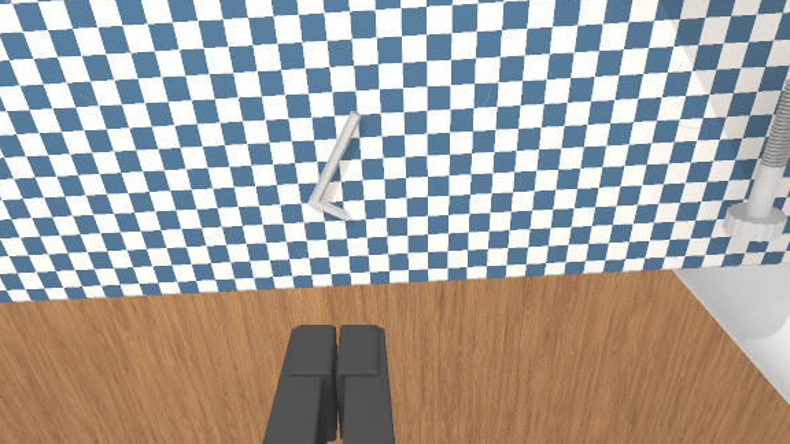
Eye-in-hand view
Please say if the bolt is on the left or right of the tool. -> Right
Does aligning the hand with pixel <72, 281> involve moving right? Yes or no? -> No
Are my fingertips within 20 centimetres of the hex key? Yes or no? -> Yes
